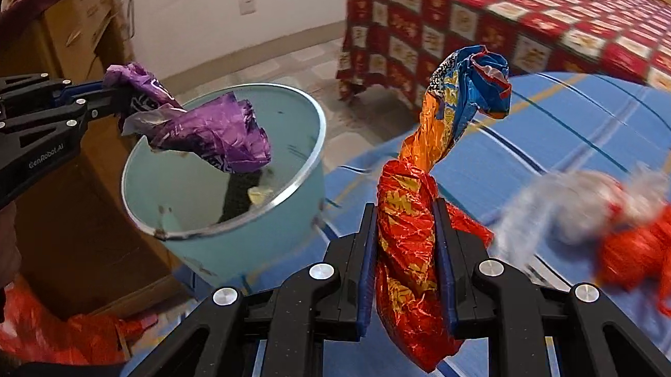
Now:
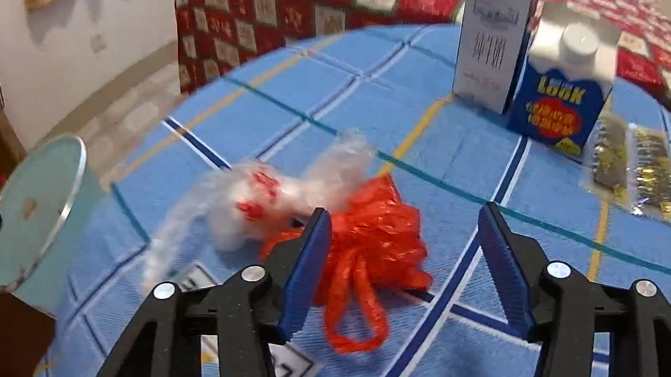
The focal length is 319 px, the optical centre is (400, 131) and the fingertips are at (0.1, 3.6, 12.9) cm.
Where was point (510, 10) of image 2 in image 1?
out of view
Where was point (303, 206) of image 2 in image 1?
[638, 212]
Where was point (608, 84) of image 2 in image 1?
out of view
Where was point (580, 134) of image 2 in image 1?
out of view
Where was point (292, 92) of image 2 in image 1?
[570, 119]
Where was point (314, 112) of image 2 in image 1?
[593, 140]
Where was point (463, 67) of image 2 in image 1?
out of view
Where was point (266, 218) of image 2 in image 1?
[617, 219]
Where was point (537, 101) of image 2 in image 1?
out of view
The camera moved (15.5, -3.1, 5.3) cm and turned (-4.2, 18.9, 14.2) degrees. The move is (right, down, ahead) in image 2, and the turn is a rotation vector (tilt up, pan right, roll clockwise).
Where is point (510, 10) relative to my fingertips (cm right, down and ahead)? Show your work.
In image 1: out of view, so can't triangulate
Estimated depth ≈ 23.0 cm
Right of the camera ≈ 8.8 cm
Down from the camera ≈ -9.7 cm
From the fingertips = (right, down, depth) - fingertips = (8.8, -9.7, 23.0) - (0.1, 3.6, 12.9) = (8.7, -13.3, 10.1) cm
Would the fingertips close on that exact spot? no
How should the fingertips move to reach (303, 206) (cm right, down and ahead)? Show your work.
In image 1: (638, 212)
Lens distortion: too large to triangulate
Estimated depth ≈ 15.2 cm
Right of the camera ≈ -4.9 cm
Down from the camera ≈ 3.8 cm
From the fingertips = (right, down, depth) - fingertips = (-4.9, 3.8, 15.2) - (0.1, 3.6, 12.9) = (-5.0, 0.2, 2.3) cm
Would the fingertips close on that exact spot? no
